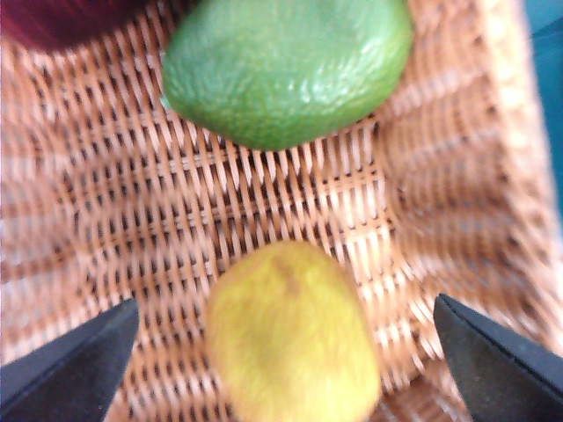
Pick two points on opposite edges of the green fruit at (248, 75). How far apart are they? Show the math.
Actual size ≈ 7.9 cm
Opposite edges: (164, 75), (399, 75)
Apparent size = 399 - 164 = 235 px
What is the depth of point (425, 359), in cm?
17.3
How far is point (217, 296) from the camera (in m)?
0.136
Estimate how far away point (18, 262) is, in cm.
14.4
